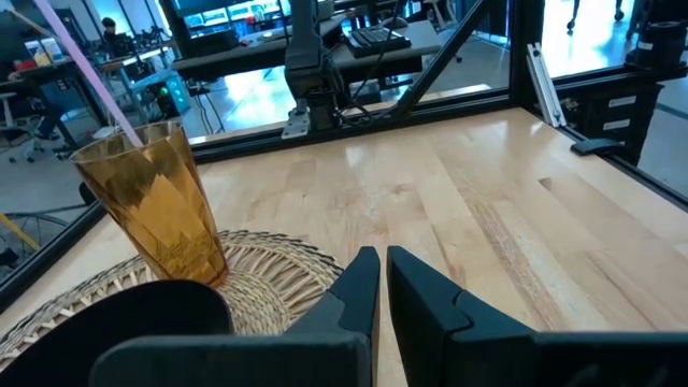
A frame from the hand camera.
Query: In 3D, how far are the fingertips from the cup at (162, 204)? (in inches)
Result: Roughly 9.8 in.
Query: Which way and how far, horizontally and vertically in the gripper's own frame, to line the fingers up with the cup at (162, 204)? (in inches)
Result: Left 6.6 in / down 2.0 in.
